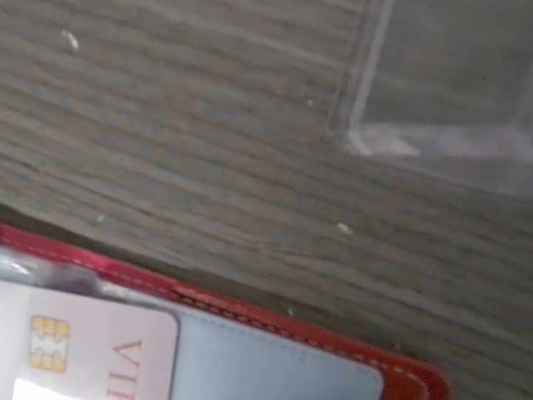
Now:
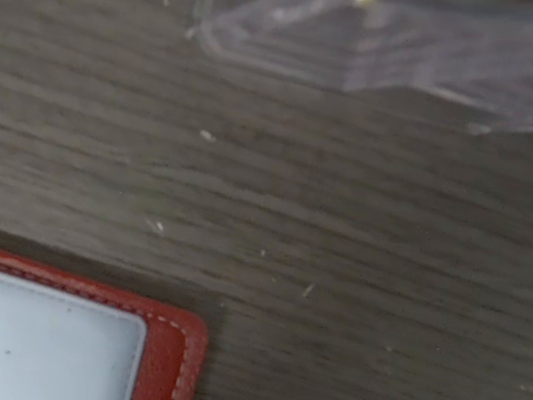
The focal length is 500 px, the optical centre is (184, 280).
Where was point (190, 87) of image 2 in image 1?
[329, 181]
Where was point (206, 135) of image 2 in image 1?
[344, 228]
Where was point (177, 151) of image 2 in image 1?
[312, 242]
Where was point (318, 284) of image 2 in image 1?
[456, 383]
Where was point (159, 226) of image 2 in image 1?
[290, 313]
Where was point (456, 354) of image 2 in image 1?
out of view
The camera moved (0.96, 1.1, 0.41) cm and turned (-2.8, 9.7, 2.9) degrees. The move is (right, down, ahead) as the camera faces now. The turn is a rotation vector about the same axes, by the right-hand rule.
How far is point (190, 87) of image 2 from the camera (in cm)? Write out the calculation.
In image 1: (329, 181)
Lens distortion: small, but non-square pixels can throw off triangulation
Depth ≈ 9.7 cm
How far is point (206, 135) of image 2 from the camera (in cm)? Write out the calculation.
In image 1: (344, 228)
Lens distortion: small, but non-square pixels can throw off triangulation
Depth ≈ 9.8 cm
